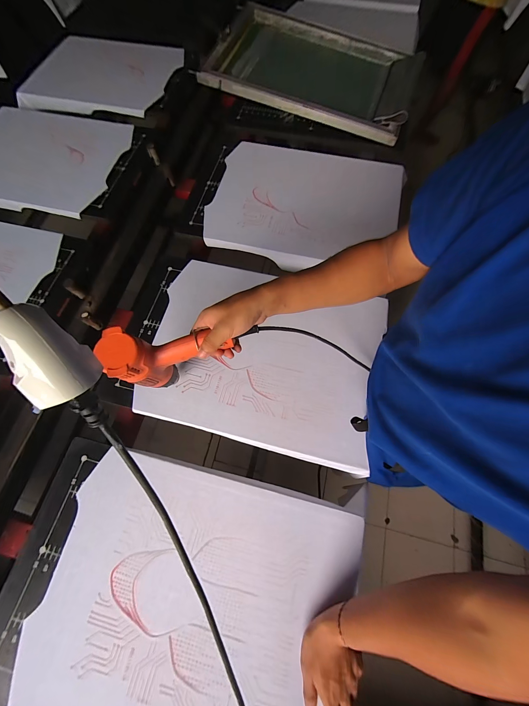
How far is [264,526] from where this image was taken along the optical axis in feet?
1.564

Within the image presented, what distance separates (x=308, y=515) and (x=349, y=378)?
0.290 meters

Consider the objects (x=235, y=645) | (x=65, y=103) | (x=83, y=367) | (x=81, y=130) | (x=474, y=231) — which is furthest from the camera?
(x=65, y=103)

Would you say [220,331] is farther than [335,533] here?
No

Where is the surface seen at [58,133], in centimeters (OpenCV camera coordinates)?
(-70.6, -74.9, 90.1)

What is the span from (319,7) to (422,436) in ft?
6.477

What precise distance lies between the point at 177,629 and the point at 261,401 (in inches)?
16.07

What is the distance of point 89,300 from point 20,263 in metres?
0.247

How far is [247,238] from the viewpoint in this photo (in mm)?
716

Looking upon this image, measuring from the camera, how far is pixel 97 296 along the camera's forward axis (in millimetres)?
655

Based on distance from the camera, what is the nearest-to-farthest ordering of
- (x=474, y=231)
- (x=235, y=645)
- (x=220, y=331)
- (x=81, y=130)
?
(x=474, y=231) → (x=220, y=331) → (x=235, y=645) → (x=81, y=130)

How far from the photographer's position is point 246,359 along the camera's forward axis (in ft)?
1.925

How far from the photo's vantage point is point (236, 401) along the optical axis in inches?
22.00

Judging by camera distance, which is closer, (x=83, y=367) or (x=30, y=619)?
(x=83, y=367)

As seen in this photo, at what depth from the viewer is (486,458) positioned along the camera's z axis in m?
0.235

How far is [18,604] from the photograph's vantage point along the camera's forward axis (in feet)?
1.467

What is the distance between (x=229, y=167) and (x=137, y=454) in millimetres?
877

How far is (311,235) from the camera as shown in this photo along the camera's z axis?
704mm

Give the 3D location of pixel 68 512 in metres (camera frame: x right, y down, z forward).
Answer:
(-0.376, 0.307, 0.493)

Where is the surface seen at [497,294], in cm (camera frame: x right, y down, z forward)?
(20.3, -5.1, 22.3)

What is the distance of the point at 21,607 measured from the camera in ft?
1.459

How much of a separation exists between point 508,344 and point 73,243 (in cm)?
95.2

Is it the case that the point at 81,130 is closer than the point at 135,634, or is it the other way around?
the point at 135,634
